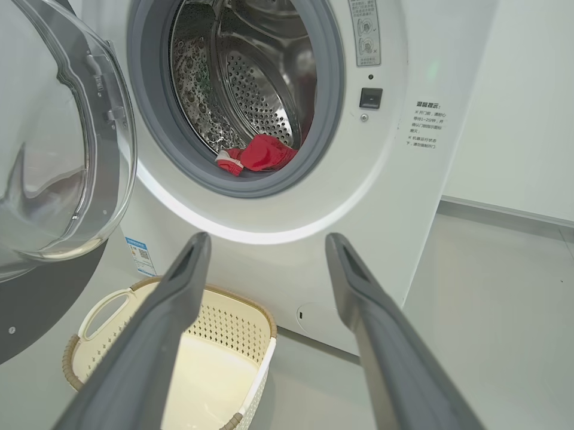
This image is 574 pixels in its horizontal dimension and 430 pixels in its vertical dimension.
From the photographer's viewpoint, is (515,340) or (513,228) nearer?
(515,340)

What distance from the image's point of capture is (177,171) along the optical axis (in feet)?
1.562

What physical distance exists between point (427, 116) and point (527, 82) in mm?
630

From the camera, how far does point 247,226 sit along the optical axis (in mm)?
477

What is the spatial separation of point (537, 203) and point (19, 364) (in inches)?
49.87

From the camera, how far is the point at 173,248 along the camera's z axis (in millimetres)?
555

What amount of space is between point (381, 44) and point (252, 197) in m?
0.249

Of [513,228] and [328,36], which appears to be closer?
[328,36]

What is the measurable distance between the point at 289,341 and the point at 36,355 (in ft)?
1.594

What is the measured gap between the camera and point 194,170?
0.463 metres

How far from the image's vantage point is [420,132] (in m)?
0.304

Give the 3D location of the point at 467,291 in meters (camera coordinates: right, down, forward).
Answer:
(0.408, 0.173, 0.709)

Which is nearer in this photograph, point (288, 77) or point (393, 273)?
point (393, 273)

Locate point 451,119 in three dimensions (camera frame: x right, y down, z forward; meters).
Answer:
(0.152, -0.090, 0.289)

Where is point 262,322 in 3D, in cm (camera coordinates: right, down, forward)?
(-3.9, 16.8, 46.1)

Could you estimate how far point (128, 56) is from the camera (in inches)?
15.35

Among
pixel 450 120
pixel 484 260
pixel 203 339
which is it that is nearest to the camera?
pixel 450 120

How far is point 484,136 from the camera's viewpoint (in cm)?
80.9

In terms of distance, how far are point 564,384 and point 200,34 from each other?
95.4 centimetres

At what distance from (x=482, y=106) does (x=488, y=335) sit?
1.778ft

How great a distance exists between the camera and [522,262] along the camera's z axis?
0.796 m

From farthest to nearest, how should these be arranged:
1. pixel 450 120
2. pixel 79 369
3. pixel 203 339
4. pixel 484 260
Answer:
pixel 484 260 → pixel 203 339 → pixel 79 369 → pixel 450 120

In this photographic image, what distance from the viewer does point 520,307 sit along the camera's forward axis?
67.5 cm
